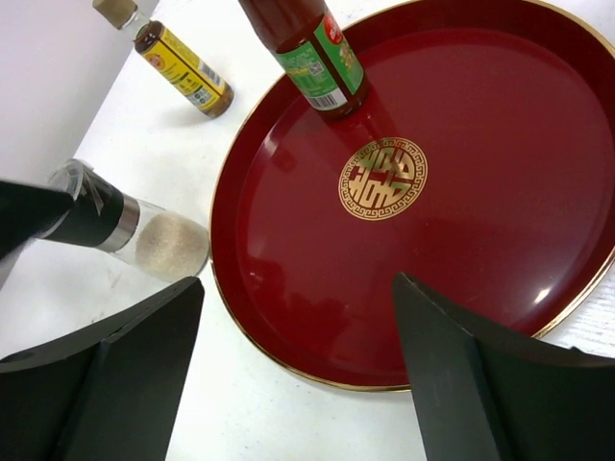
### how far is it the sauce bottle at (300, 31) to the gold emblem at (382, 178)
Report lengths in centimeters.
11.7 cm

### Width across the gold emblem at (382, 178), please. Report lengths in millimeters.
70 mm

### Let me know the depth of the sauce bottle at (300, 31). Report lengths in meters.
0.255 m

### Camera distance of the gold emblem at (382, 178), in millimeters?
284 mm

